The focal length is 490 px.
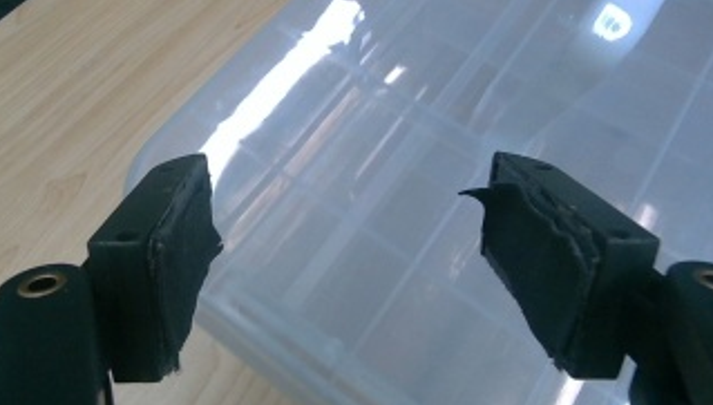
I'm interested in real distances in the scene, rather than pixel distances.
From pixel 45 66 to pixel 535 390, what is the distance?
0.435m

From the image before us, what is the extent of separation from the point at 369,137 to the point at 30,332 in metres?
0.313

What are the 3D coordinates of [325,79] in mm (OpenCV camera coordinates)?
(-26, -97, 382)

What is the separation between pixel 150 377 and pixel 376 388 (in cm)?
23.2

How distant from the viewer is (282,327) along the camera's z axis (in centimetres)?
30.0

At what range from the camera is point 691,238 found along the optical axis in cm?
33.7

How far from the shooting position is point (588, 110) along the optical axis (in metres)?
0.377

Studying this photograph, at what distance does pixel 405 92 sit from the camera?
0.379 metres

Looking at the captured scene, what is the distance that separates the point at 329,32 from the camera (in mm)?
403

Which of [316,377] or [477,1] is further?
[477,1]

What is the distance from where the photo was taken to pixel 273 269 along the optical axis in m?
0.316

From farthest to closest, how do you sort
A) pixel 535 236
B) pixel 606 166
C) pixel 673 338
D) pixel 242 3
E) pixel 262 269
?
pixel 242 3 → pixel 606 166 → pixel 262 269 → pixel 535 236 → pixel 673 338

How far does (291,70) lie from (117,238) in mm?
334

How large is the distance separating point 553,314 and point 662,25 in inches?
16.86

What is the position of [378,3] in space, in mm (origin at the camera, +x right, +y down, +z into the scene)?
(18, -172, 419)

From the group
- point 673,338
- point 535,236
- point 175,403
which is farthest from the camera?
point 175,403

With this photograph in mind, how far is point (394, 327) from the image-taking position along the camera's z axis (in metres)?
0.303

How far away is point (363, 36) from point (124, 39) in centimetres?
20.3

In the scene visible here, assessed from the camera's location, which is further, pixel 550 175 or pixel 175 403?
pixel 175 403

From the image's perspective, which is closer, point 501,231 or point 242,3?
point 501,231

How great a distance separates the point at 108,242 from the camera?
6.9cm

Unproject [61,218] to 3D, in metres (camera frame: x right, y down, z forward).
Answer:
(-0.209, 0.011, 0.326)

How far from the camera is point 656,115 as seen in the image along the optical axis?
1.240 ft
